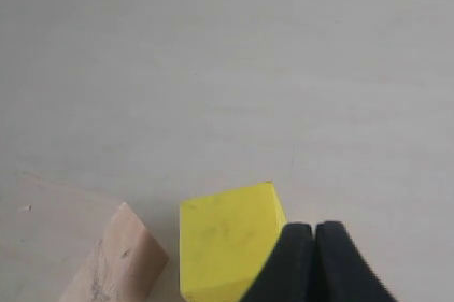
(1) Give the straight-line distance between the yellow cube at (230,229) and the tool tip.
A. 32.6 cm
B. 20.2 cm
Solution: B
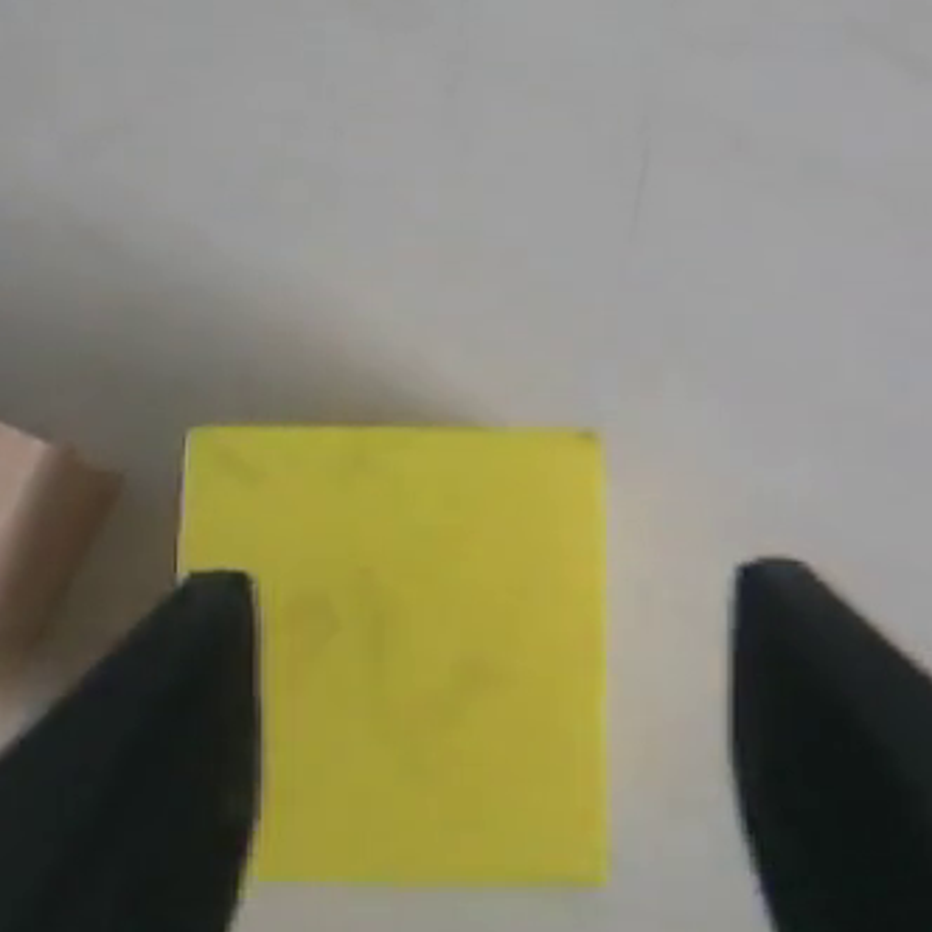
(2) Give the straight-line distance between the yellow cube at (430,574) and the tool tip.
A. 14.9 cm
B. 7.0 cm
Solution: B
